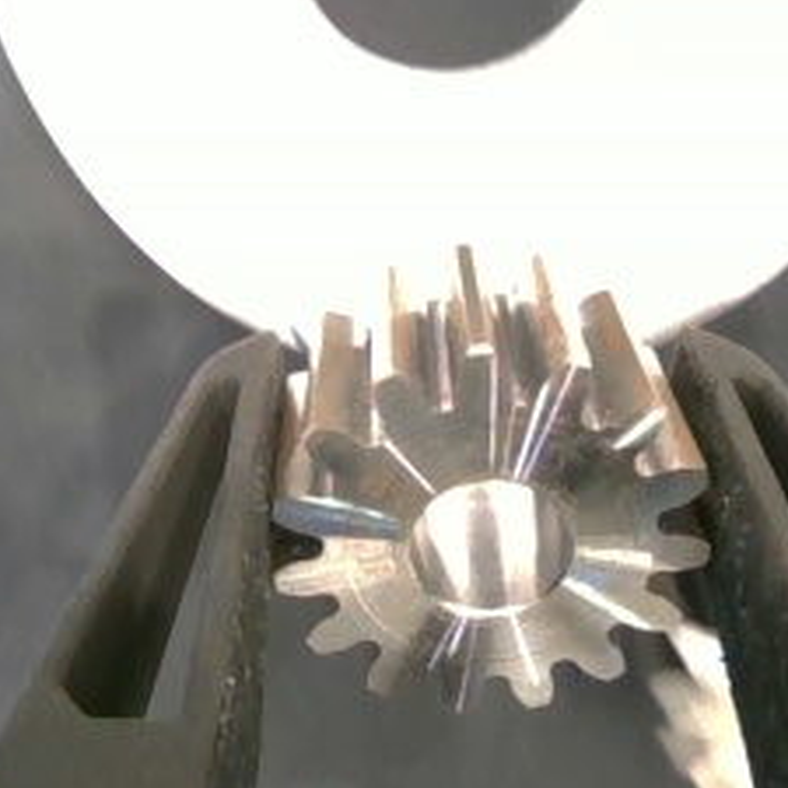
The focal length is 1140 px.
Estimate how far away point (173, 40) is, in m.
0.166
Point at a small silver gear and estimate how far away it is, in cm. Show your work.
Location: (488, 467)
Edges: (490, 292), (490, 674)
Span in the image = 674 - 292 = 382 px
Physical span ≈ 3.7 cm
Distance from the camera = focal length · physical span / span in the image = 1140 · 3.7 / 382 = 11.0 cm
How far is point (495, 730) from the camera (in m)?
0.211
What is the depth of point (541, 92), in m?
0.167
